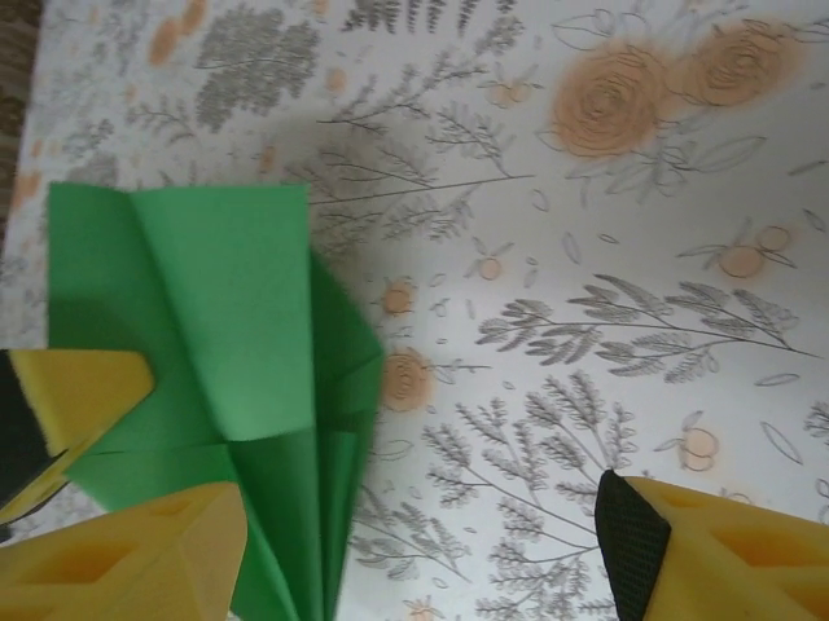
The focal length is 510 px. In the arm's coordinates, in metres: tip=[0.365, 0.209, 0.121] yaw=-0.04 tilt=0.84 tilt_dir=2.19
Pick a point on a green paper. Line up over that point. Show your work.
Green paper: at (202, 278)
Spot straight below the gripper: (592, 455)
Gap right in the picture ≈ -0.115 m
Gap up in the picture ≈ 0.065 m
Picture right, in the arm's axes = (cos(yaw), sin(yaw)) = (cos(-0.04), sin(-0.04)) = (0.999, -0.040)
Picture up, in the arm's axes = (-sin(yaw), cos(yaw)) = (0.040, 0.999)
Move = gap right × picture right + gap up × picture up = -0.115 × (0.999, -0.040) + 0.065 × (0.040, 0.999) = (-0.112, 0.070) m
Target = tip + move = (0.365, 0.209) + (-0.112, 0.070) = (0.253, 0.279) m
Distance to move = √((-0.112)² + 0.070²) = 0.132 m
Lined up before the move (within 0.02 m)? 0.132 ≥ 0.02, so no
